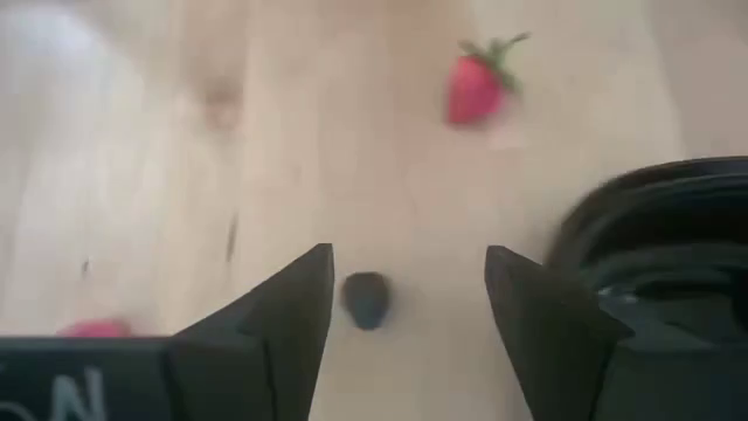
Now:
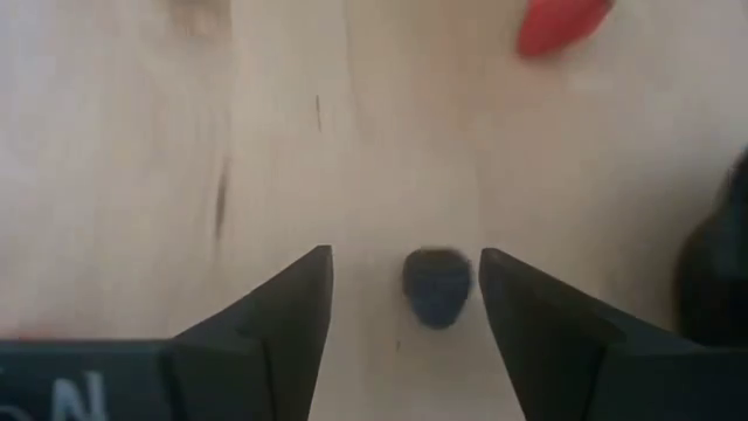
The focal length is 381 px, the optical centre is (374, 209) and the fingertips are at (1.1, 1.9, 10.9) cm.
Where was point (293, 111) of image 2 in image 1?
[281, 172]
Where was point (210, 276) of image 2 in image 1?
[223, 290]
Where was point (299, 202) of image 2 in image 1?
[282, 237]
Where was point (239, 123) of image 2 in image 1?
[245, 182]
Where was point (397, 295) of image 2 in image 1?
[337, 307]
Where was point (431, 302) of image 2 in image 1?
[361, 311]
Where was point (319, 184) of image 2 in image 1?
[296, 223]
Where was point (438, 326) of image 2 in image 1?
[367, 330]
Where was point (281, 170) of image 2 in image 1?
[271, 213]
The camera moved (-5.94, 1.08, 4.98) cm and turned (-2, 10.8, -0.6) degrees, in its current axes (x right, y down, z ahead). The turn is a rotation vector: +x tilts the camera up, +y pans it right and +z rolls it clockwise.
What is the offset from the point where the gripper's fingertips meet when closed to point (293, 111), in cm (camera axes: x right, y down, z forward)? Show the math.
Same point in image 1: (281, 172)
Lens distortion: small
Corrected for the turn = (281, 172) rotated by (2, -10.8, 0.6) degrees = (200, 154)
Shift in x = 200 - 293 = -93 px
Pixels from centre = 200 - 374 = -174 px
Depth = (focal length * move right - pixels from centre * move ahead) / shift = (381 * (-5.94) - (-174) * 4.98) / (-93) = (-2263.14 - (-866.52)) / (-93) = -1396.62 / (-93) = 15.0 cm
Right of the camera = (x - centre x) * depth / focal length = (293 - 374) * 15.0 / 381 = -3.2 cm
Down from the camera = (y - centre y) * depth / focal length = (111 - 209) * 15.0 / 381 = -3.9 cm
From the fingertips = (right, down, depth) - fingertips = (-3.2, -3.9, 15.0) - (1.1, 1.9, 10.9) = (-4.3, -5.8, 4.1) cm
Between the fingers? no
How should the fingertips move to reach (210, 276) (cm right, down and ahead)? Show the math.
Same point in image 1: (223, 290)
Lens distortion: small
Corrected for the turn = (223, 290) rotated by (2, -10.8, 0.6) degrees = (133, 281)
Shift in x = 133 - 210 = -77 px
Pixels from centre = 133 - 374 = -241 px
Depth = (focal length * move right - pixels from centre * move ahead) / shift = (381 * (-5.94) - (-241) * 4.98) / (-77) = (-2263.14 - (-1200.18)) / (-77) = -1062.96 / (-77) = 13.8 cm
Right of the camera = (x - centre x) * depth / focal length = (210 - 374) * 13.8 / 381 = -5.9 cm
Down from the camera = (y - centre y) * depth / focal length = (276 - 209) * 13.8 / 381 = 2.4 cm
From the fingertips = (right, down, depth) - fingertips = (-5.9, 2.4, 13.8) - (1.1, 1.9, 10.9) = (-7.0, 0.5, 2.9) cm
Between the fingers? no
